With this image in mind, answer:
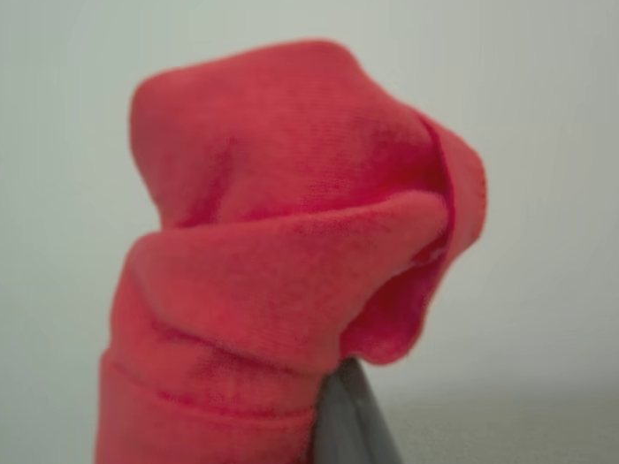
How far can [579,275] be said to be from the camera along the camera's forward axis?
57.4cm

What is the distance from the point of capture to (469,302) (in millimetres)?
580

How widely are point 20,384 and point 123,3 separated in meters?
0.537

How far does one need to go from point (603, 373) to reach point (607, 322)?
0.081 meters

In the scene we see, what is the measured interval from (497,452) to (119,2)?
0.622 meters

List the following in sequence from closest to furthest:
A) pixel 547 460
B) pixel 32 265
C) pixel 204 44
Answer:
pixel 547 460
pixel 204 44
pixel 32 265

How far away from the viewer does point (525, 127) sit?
1.733ft

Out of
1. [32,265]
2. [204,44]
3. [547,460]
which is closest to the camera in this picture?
[547,460]

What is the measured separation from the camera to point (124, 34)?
0.496 metres

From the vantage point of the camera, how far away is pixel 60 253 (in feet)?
1.814

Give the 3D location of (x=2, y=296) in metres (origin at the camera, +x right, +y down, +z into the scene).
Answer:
(-0.420, 0.088, 0.565)

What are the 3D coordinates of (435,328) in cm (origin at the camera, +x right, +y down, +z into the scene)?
(17.0, 13.1, 58.8)

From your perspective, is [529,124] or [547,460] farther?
[529,124]

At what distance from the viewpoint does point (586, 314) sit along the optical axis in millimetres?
587

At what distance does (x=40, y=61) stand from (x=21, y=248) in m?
0.238

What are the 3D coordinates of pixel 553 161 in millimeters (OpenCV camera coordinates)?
(297, -87, 538)

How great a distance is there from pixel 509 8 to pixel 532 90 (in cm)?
9.6

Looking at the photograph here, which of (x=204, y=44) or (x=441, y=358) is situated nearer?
(x=204, y=44)

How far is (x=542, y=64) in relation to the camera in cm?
51.2

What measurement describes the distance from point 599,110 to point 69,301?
2.345 ft

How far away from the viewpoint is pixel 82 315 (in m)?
0.574

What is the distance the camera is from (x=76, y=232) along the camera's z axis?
0.547 meters

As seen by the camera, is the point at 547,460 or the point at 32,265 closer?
the point at 547,460
